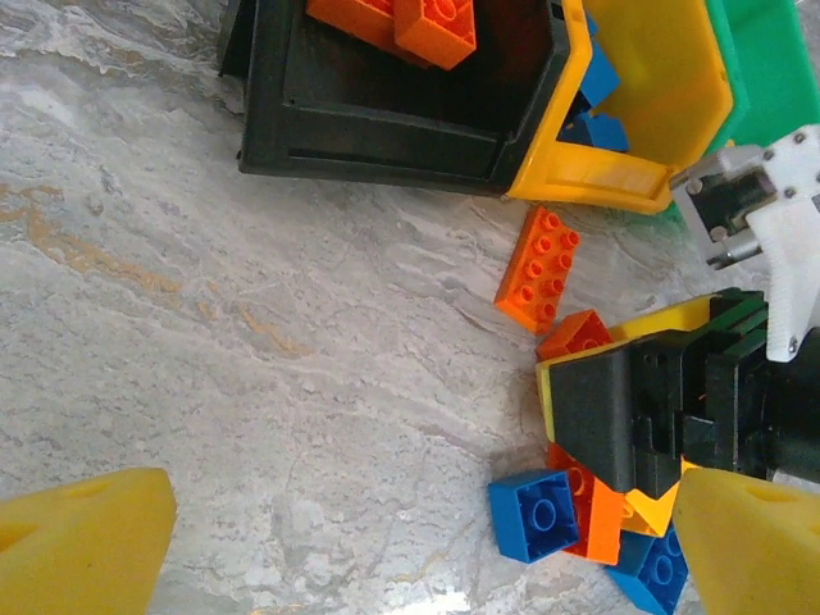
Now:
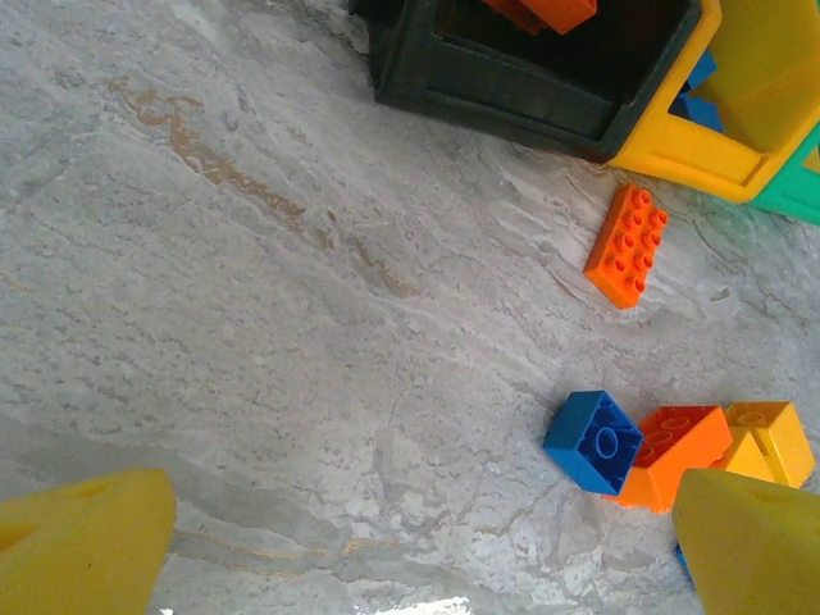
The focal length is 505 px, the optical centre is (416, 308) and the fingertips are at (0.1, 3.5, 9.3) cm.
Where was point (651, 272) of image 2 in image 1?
[568, 293]
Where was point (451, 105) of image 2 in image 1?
[321, 166]
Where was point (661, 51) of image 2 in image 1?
[534, 90]
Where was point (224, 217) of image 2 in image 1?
[94, 305]
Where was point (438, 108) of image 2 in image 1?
[308, 170]
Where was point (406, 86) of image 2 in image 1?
[267, 155]
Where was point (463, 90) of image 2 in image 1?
[331, 149]
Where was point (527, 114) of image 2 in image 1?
[406, 163]
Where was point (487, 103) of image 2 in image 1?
[360, 158]
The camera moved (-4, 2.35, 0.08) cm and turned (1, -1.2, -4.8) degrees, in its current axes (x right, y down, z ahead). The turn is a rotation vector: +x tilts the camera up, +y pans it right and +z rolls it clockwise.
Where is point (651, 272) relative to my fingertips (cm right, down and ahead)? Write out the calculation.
Same point in image 1: (568, 293)
Lens distortion: small
With the camera's turn undone = (568, 293) rotated by (-1, 1.2, 4.8) degrees = (580, 315)
Shift in x = 580 - 651 = -71 px
Pixels from centre = 580 - 416 = 164 px
Depth = (focal length * move right - pixels from centre * move ahead) / shift = (505 * (-4) - 164 * 0.08) / (-71) = (-2020 - 13.12) / (-71) = -2033.12 / (-71) = 28.6 cm
Right of the camera: about 13.5 cm
Down from the camera: about -2.0 cm
From the fingertips = (right, down, depth) - fingertips = (13.5, -2.0, 28.6) - (0.1, 3.5, 9.3) = (13.4, -5.5, 19.3) cm
Between the fingers? no
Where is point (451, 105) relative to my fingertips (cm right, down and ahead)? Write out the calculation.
Same point in image 1: (321, 166)
Lens distortion: small
With the camera's turn undone = (321, 166) rotated by (-1, 1.2, 4.8) degrees = (344, 169)
Shift in x = 344 - 451 = -107 px
Pixels from centre = 344 - 416 = -72 px
Depth = (focal length * move right - pixels from centre * move ahead) / shift = (505 * (-4) - (-72) * 0.08) / (-107) = (-2020 - (-5.76)) / (-107) = -2014.24 / (-107) = 18.8 cm
Right of the camera = (x - centre x) * depth / focal length = (451 - 416) * 18.8 / 505 = 1.3 cm
Down from the camera = (y - centre y) * depth / focal length = (105 - 308) * 18.8 / 505 = -7.6 cm
From the fingertips = (right, down, depth) - fingertips = (1.3, -7.6, 18.8) - (0.1, 3.5, 9.3) = (1.2, -11.1, 9.5) cm
Between the fingers? no
